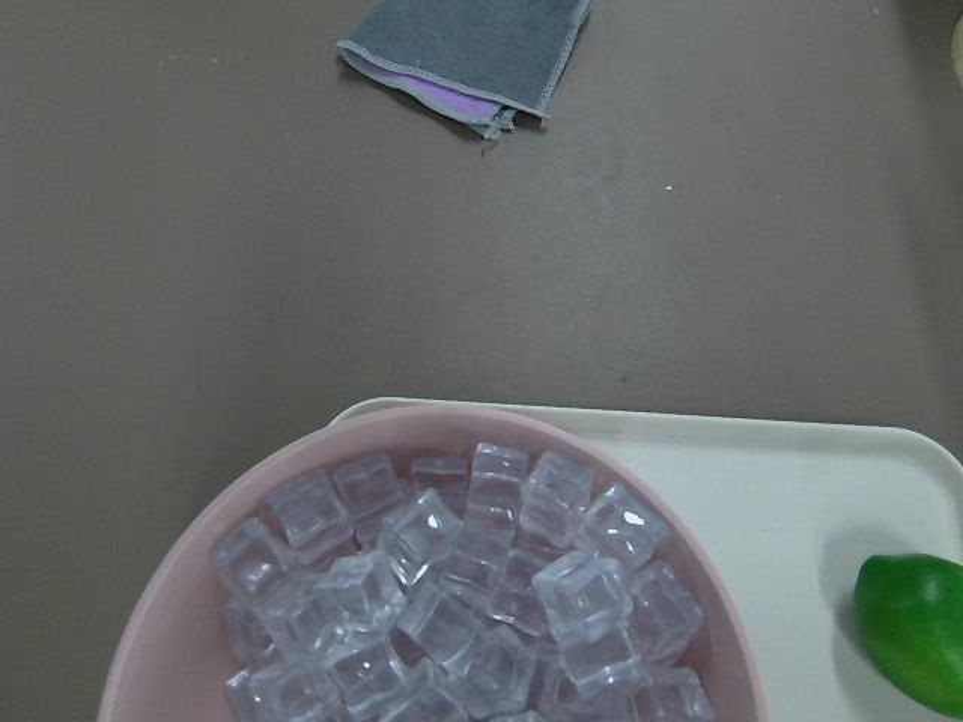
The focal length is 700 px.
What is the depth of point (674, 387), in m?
0.35
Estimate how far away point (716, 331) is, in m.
0.37
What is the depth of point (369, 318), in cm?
36.9
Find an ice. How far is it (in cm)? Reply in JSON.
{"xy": [620, 527], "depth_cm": 23.6}
